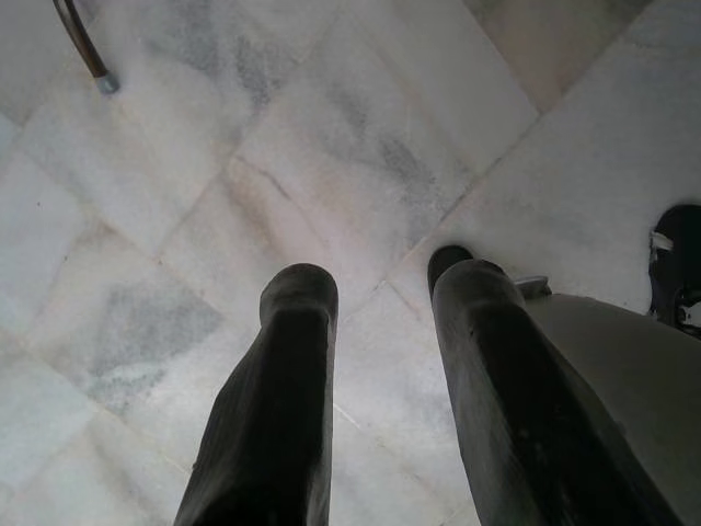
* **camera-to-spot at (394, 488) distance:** 0.64 meters
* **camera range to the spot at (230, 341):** 0.64 meters
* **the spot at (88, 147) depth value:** 0.62 meters
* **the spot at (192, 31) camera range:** 0.58 meters
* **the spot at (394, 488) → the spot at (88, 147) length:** 0.65 meters
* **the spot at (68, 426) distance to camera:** 0.69 meters
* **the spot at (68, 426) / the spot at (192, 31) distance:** 0.61 meters
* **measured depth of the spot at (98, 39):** 0.60 meters
